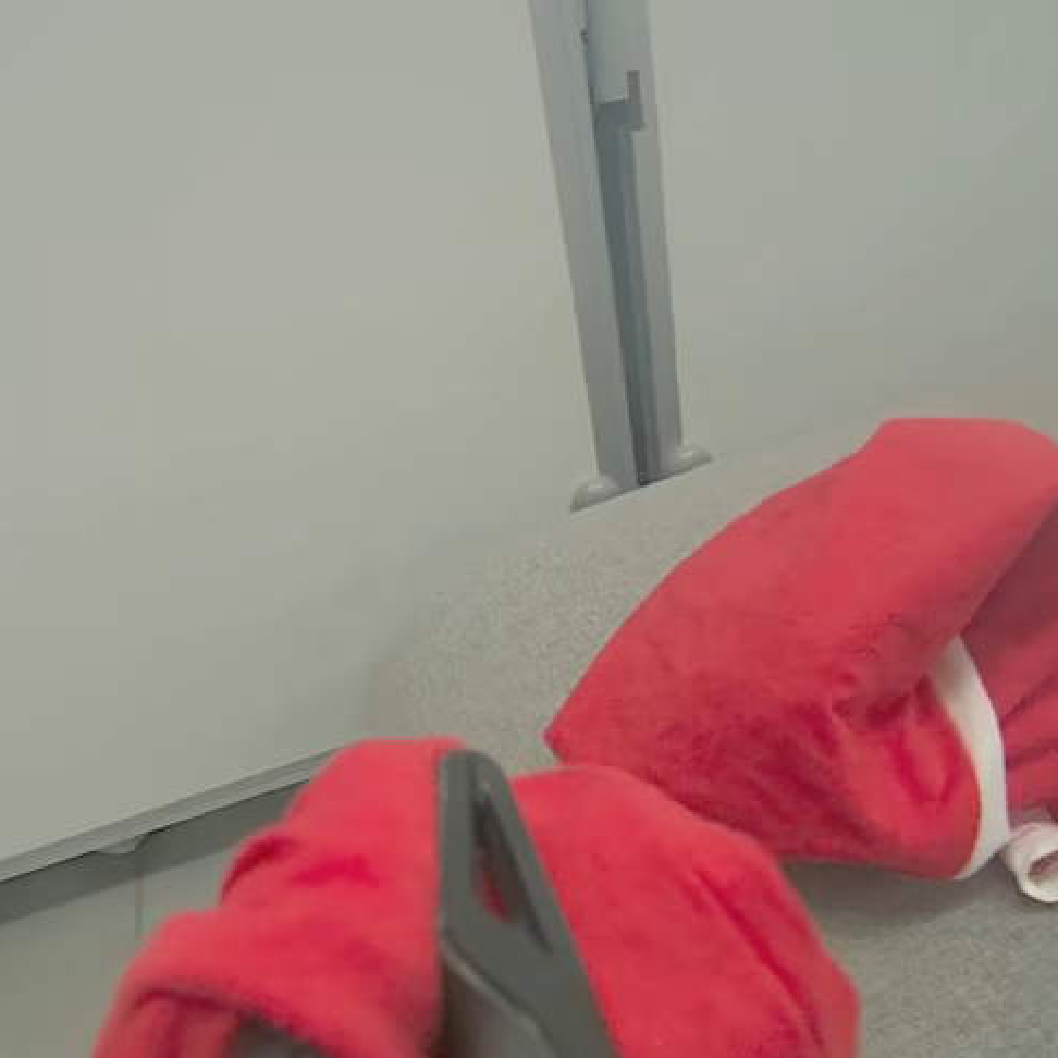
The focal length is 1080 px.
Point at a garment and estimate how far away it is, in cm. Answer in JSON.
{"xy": [930, 678], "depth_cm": 25.3}
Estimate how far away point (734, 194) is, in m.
0.720
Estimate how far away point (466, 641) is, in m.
0.449
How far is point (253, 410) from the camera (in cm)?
71.7
